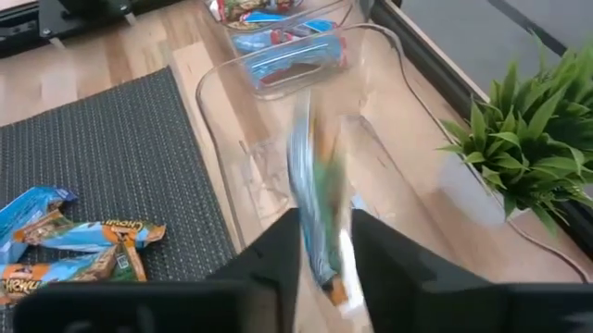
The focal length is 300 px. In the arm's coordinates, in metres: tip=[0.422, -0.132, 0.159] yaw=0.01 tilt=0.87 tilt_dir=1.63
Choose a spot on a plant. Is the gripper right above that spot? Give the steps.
Plant: at (525, 143)
Spot straight below the gripper: (319, 287)
Offset right in the picture: about 0.134 m
Offset up in the picture: about 0.072 m
Picture right, in the arm's axes = (cos(yaw), sin(yaw)) = (cos(0.01), sin(0.01)) = (1.000, 0.010)
Picture up, in the arm's axes = (-sin(yaw), cos(yaw)) = (-0.010, 1.000)
Move = offset right * picture right + offset up * picture up = 0.134 * (1.000, 0.010) + 0.072 * (-0.010, 1.000) = (0.133, 0.073) m
Goal = tip + move = (0.422, -0.132) + (0.133, 0.073) = (0.555, -0.059) m
Distance to move = sqrt(0.133^2 + 0.073^2) = 0.152 m
Lined up (within 0.02 m)? 0.152 >= 0.02, so no
